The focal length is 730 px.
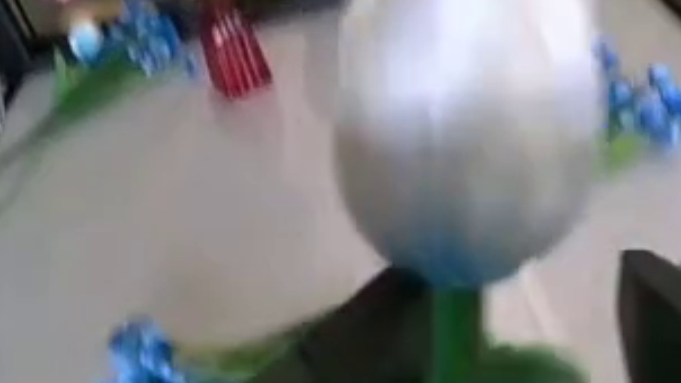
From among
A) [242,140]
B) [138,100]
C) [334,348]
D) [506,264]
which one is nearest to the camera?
[334,348]

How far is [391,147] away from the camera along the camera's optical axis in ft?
0.30

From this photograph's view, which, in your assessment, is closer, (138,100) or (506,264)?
(506,264)

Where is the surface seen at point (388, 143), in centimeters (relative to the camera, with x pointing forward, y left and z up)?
(9.2, -0.6, 0.6)

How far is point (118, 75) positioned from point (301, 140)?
0.860ft

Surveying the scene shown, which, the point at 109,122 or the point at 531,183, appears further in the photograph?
the point at 109,122

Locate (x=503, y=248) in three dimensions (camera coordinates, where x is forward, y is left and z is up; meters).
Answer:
(0.093, -0.021, -0.007)

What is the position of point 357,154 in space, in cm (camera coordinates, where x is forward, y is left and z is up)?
(9.6, -0.3, 0.5)

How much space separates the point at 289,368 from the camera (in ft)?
0.23

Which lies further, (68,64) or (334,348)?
(68,64)

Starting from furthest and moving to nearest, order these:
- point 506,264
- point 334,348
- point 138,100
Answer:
point 138,100 > point 506,264 > point 334,348

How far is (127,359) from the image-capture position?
0.47 metres

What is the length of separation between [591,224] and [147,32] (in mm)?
545

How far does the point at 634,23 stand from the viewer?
728mm

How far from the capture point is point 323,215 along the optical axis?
1.991 ft

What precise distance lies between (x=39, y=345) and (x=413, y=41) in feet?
1.79

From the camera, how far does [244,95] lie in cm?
78.4

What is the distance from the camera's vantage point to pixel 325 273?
0.55m

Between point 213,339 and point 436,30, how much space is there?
1.547 feet

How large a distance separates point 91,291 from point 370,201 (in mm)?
543

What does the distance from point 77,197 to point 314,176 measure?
22.2 cm

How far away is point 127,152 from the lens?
745 mm

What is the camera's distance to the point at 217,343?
20.73 inches
